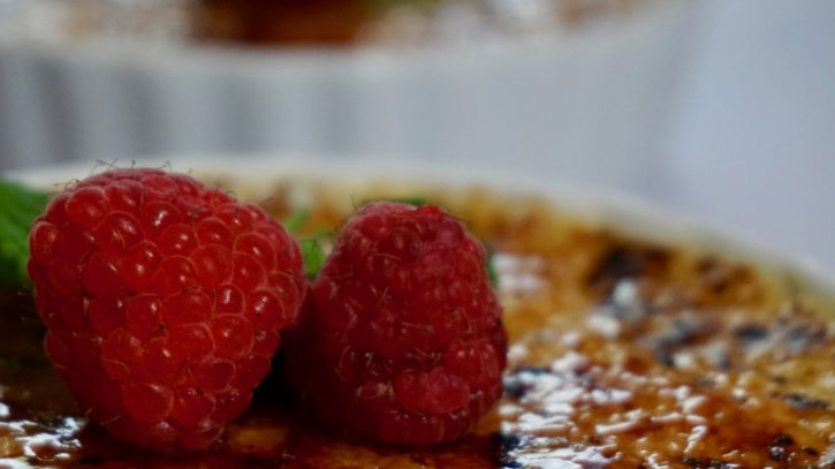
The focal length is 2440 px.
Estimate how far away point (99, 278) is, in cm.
18.0
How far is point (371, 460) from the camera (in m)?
0.19
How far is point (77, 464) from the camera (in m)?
0.19
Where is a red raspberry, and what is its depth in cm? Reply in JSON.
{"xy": [162, 302], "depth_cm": 18.0}
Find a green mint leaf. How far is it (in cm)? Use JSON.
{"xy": [6, 228], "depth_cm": 21.2}
